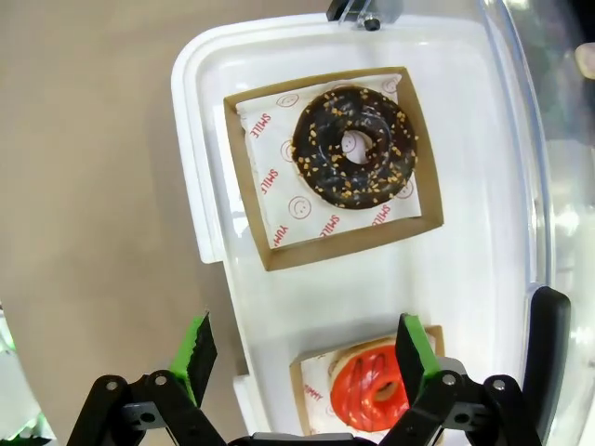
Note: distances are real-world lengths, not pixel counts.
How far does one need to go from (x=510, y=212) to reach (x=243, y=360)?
28.7cm

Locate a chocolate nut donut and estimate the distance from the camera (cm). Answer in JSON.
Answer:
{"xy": [354, 158], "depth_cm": 24.6}

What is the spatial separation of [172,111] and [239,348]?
21.0 cm

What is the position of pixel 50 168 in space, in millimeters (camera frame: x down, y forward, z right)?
(-57, 246, -227)

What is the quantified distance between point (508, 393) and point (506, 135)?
0.276m

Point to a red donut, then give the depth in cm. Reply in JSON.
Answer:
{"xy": [373, 391], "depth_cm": 25.3}

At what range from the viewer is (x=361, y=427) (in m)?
0.262

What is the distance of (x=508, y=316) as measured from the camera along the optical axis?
293mm

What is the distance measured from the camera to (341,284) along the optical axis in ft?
0.903

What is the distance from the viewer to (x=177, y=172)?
0.258 m

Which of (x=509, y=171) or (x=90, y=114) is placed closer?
(x=90, y=114)

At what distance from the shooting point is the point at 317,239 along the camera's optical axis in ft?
0.875

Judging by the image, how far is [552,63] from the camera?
274 millimetres

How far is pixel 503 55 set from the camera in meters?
0.250

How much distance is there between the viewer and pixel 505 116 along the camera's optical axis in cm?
27.0

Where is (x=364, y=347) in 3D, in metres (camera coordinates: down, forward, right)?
(0.094, 0.256, 0.054)

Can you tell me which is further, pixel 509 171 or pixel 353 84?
pixel 509 171

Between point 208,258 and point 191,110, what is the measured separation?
11.1 cm
